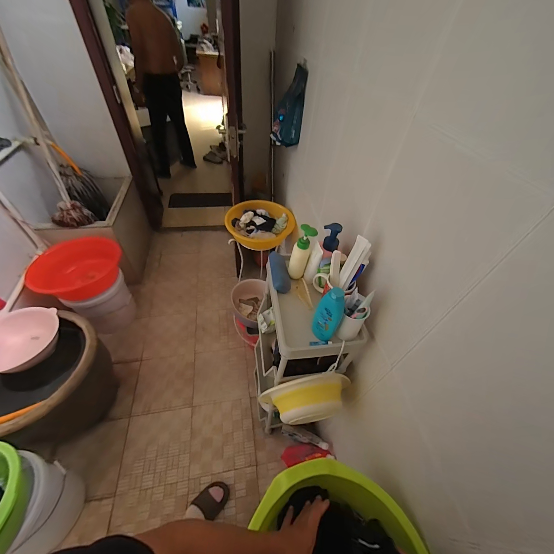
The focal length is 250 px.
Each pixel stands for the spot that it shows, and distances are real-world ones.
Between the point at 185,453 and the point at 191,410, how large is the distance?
0.216 meters

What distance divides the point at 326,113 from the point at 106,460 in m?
1.843

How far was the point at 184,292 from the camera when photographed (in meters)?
2.213

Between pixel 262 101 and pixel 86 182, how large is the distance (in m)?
1.377

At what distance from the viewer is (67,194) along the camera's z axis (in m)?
1.673

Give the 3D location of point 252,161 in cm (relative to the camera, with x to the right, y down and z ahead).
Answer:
(-21.4, -100.6, 216.2)

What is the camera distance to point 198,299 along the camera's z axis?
2.160 meters

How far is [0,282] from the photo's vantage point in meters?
1.312

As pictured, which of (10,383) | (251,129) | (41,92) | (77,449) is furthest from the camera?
(251,129)

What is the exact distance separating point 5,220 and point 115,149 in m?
0.986

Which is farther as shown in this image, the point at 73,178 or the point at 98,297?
the point at 73,178

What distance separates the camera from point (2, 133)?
48.86 inches

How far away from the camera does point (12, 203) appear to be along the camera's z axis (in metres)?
1.312

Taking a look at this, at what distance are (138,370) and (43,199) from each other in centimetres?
120.5

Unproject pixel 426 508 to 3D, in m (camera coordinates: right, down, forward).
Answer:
(0.326, 0.505, 0.541)

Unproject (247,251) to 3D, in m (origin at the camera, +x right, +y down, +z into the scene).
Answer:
(-0.284, -0.249, 2.423)

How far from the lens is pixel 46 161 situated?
148.9 centimetres

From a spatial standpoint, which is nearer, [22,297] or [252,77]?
[22,297]

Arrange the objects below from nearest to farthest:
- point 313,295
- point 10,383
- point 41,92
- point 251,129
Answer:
1. point 313,295
2. point 10,383
3. point 41,92
4. point 251,129

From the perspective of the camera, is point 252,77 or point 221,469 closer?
point 221,469

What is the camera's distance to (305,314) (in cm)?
78.2

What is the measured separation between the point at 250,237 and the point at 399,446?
1241 millimetres

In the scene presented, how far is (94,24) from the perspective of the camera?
1.288 meters
